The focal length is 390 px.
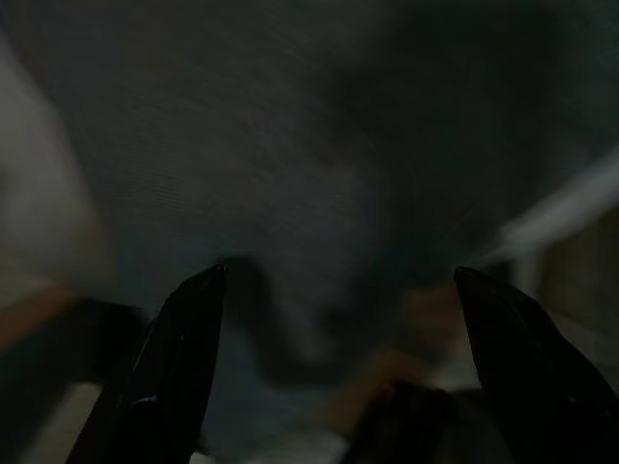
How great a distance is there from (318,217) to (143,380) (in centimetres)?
5.9

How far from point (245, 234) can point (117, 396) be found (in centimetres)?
5.5

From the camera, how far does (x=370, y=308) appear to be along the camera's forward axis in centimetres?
10.7

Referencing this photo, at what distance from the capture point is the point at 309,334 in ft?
0.390

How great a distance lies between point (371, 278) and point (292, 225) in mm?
26

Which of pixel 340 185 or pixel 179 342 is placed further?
pixel 340 185

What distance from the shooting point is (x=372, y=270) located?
0.112 m

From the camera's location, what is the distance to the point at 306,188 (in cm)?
10.6

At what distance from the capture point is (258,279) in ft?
0.377

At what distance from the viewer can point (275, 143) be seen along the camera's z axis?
4.09 inches

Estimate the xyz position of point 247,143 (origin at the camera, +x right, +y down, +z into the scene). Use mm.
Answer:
(-17, -22, 105)

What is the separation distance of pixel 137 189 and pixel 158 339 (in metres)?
0.055

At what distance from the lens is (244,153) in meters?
0.106

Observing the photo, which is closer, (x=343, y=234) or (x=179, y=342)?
(x=179, y=342)

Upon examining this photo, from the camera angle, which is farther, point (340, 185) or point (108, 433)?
point (340, 185)

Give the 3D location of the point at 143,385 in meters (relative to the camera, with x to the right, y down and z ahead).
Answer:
(-0.028, 0.027, 0.066)

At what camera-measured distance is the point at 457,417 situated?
12.6 centimetres

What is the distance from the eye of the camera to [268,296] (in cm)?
11.6

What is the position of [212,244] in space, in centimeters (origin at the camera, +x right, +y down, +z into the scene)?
(-2.8, 0.5, 11.3)

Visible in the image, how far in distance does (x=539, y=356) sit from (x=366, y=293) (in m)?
0.043
